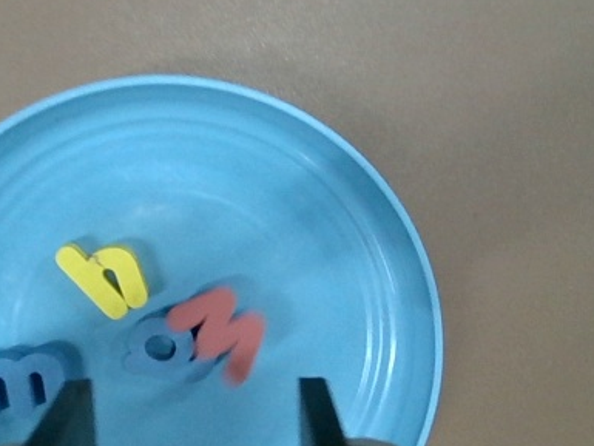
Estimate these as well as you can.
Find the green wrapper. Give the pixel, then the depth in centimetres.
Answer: no green wrapper in view
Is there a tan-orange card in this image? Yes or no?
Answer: no
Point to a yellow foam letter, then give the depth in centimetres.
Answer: (104, 277), 22cm
